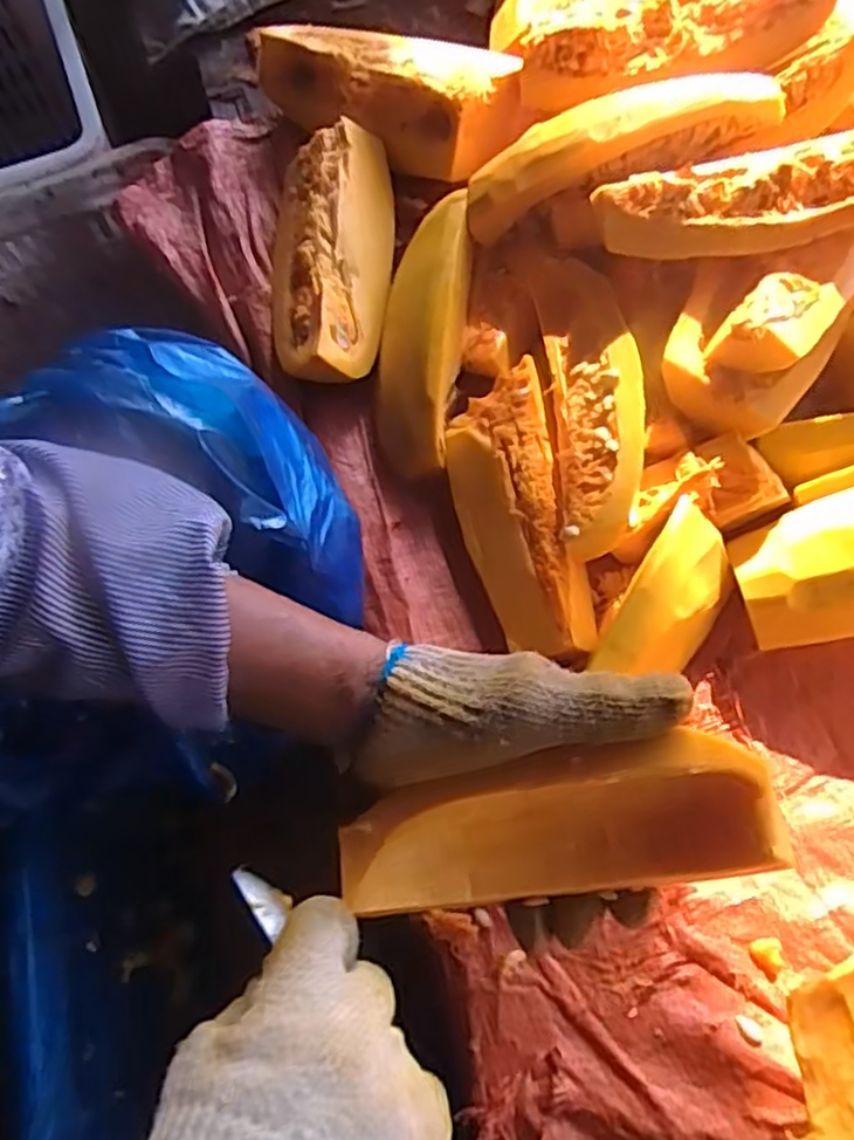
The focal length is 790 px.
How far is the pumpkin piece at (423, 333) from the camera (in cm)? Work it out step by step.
Endpoints: (452, 191), (410, 479)
Real size ≈ 18.6 cm
Size in the image = sqrt((452 - 410)^2 + (479 - 191)^2) = 291 px
Distance = focal length * real size / size in the image = 790 * 18.6 / 291 = 50.5 cm
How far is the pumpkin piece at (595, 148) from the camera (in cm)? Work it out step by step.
Endpoints: (467, 204), (775, 78)
Real size ≈ 20.2 cm
Size in the image = sqrt((775 - 467)^2 + (204 - 78)^2) = 333 px
Distance = focal length * real size / size in the image = 790 * 20.2 / 333 = 47.9 cm
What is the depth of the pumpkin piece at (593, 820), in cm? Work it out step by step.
Endpoints: (338, 852), (776, 794)
Real size ≈ 18.4 cm
Size in the image = sqrt((776 - 338)^2 + (852 - 794)^2) = 442 px
Distance = focal length * real size / size in the image = 790 * 18.4 / 442 = 32.9 cm
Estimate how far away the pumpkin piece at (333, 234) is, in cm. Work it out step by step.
Endpoints: (350, 120), (318, 383)
Real size ≈ 17.8 cm
Size in the image = sqrt((350 - 318)^2 + (383 - 120)^2) = 265 px
Distance = focal length * real size / size in the image = 790 * 17.8 / 265 = 53.1 cm
